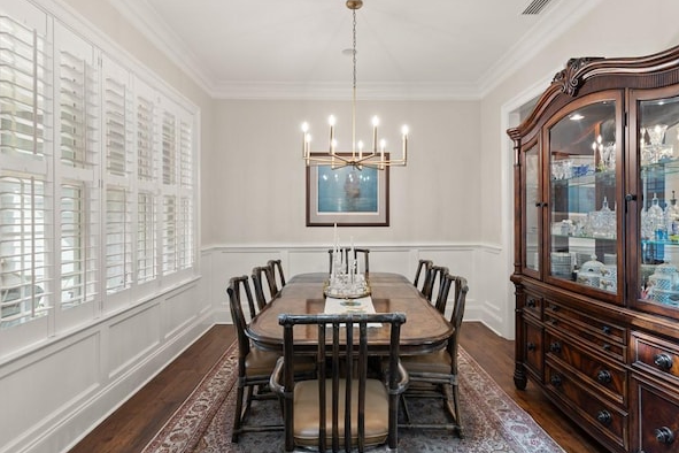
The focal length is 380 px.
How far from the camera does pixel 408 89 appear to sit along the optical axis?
4755 millimetres

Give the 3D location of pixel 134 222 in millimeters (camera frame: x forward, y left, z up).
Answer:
(3029, 1598, 33)

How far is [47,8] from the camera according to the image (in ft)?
6.93

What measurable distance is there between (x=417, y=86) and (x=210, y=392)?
158 inches

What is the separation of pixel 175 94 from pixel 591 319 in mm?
3865

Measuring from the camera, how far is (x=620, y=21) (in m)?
2.45

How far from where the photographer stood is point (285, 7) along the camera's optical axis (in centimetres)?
299

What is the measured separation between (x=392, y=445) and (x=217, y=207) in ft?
12.6

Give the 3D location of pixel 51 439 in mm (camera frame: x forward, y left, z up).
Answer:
(2135, 1569, -1160)

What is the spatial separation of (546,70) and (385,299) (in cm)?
250

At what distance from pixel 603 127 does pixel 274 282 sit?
2.63 metres

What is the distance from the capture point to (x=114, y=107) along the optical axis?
2754 millimetres

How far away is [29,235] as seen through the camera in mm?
1975

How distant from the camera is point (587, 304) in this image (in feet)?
6.85

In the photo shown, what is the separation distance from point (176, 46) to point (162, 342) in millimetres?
2727

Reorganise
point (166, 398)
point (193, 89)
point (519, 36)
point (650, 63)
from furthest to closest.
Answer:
point (193, 89) → point (519, 36) → point (166, 398) → point (650, 63)

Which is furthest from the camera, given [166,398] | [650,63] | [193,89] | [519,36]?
[193,89]

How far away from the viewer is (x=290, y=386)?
1.57 m

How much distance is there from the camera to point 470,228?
4.87 metres

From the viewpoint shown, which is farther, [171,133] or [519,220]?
[171,133]

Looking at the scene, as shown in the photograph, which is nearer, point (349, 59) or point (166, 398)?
point (166, 398)

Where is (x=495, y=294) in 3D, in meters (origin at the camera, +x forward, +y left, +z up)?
(4.44, -1.84, -0.80)

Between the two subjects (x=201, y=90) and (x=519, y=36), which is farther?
(x=201, y=90)
